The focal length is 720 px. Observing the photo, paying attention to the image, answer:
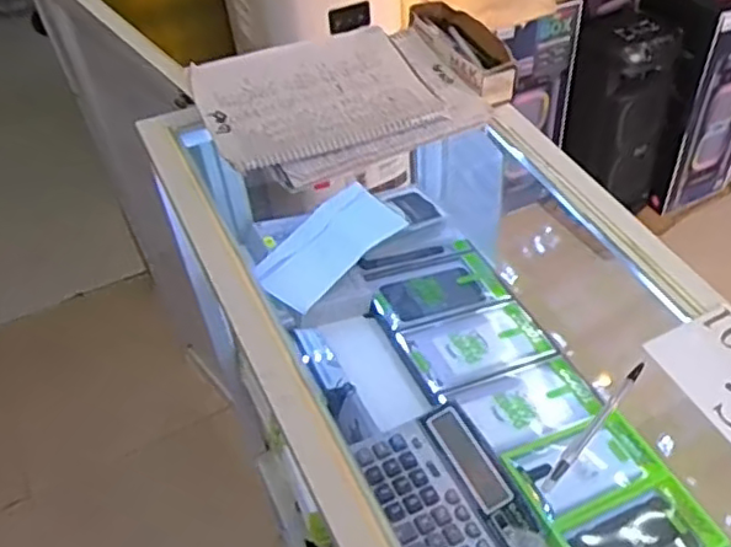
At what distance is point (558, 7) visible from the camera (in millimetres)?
1829

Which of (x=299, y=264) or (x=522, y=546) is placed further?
(x=299, y=264)

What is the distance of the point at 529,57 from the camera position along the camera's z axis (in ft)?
6.296

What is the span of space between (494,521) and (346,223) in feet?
1.463

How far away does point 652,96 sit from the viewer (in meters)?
1.952

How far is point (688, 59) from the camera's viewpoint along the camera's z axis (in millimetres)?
1891

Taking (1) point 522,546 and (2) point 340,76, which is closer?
(1) point 522,546

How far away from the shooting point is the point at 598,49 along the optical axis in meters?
2.020

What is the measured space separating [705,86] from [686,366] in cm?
163.4

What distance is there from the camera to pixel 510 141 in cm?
82.1

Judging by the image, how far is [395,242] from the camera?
100.5 centimetres

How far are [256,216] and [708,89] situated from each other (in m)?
1.494

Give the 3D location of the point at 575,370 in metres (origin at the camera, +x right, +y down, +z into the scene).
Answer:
(0.279, 0.128, 0.919)

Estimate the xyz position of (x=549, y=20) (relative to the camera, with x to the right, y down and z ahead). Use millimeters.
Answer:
(487, -663, 1850)

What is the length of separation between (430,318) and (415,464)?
239 millimetres

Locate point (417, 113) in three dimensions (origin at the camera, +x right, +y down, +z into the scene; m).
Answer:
(0.061, -0.176, 0.796)

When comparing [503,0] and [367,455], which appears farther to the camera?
[503,0]

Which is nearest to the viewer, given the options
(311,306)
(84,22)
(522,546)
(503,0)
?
(522,546)

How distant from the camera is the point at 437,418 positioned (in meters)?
0.811

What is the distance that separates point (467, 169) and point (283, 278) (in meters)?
0.334

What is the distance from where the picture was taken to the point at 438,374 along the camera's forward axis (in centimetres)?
89.8

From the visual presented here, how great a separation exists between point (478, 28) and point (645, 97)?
1.228 m

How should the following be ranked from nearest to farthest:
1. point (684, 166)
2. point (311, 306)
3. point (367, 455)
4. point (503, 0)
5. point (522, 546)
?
point (522, 546)
point (367, 455)
point (311, 306)
point (503, 0)
point (684, 166)
